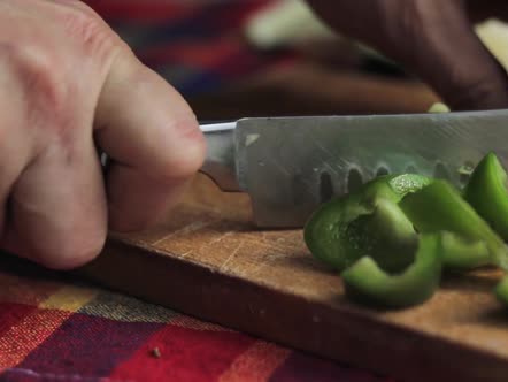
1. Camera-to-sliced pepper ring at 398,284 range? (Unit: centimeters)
Roughly 46.2 cm from the viewpoint.
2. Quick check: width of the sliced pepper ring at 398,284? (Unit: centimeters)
roughly 2.1 cm
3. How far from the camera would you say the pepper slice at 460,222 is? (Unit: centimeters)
The pepper slice at 460,222 sits about 49.3 cm away.
